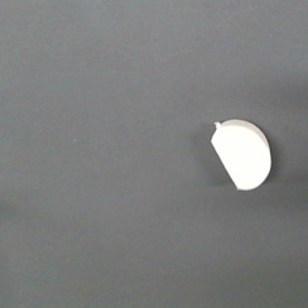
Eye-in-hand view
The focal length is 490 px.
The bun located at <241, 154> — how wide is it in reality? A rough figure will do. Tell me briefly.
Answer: I'd say 48 mm.
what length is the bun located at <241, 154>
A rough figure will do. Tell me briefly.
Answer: It's about 68 mm long.
